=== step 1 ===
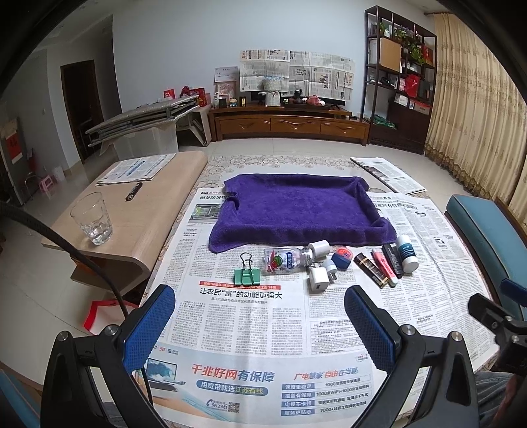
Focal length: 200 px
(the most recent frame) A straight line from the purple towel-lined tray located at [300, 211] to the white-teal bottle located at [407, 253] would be 10in long.
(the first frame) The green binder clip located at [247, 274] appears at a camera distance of 13in.
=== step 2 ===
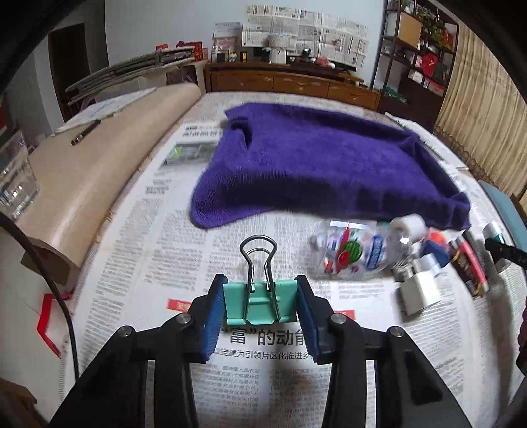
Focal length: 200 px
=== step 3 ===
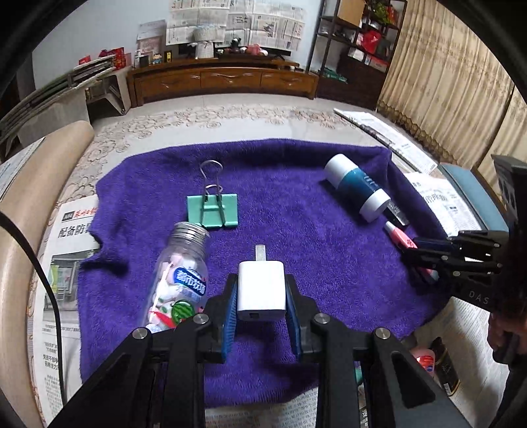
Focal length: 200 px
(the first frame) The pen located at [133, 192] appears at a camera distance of 18in.
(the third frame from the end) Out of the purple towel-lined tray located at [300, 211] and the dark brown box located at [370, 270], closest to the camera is the dark brown box.
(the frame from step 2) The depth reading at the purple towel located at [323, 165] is 9in.
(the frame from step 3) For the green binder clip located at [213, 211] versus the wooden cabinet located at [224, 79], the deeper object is the wooden cabinet.
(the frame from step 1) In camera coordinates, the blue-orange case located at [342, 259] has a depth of 13in.
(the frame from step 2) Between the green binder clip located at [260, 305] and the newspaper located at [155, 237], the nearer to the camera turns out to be the green binder clip.
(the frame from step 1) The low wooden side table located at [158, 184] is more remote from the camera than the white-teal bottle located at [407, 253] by 7in.
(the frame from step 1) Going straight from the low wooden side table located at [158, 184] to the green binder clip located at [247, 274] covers 15in.
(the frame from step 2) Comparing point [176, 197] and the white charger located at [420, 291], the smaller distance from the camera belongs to the white charger located at [420, 291].
